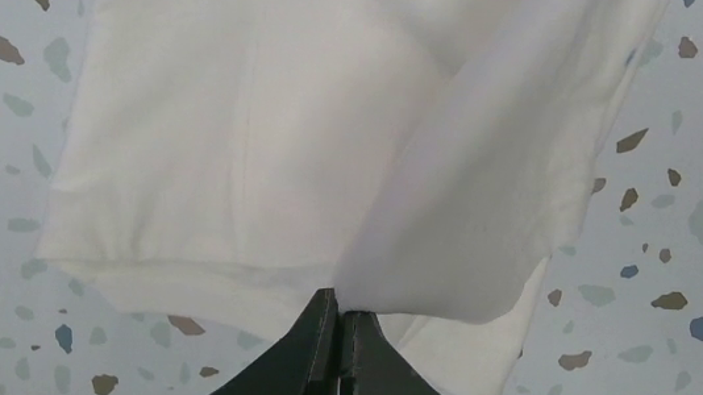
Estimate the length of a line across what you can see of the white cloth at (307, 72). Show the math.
Physical span ≈ 26.6 cm
Edge pixels: (94, 15), (596, 150)
Apparent span = sqrt((596 - 94)^2 + (150 - 15)^2) = 520 px
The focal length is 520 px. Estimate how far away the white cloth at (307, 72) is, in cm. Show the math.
Depth = focal length * physical span / apparent span = 520 * 26.6 / 520 = 26.6 cm
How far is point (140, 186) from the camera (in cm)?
28.7
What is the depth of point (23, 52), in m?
0.27
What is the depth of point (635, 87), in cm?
25.7
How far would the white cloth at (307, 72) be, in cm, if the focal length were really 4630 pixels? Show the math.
Depth = focal length * physical span / apparent span = 4630 * 26.6 / 520 = 236.8 cm
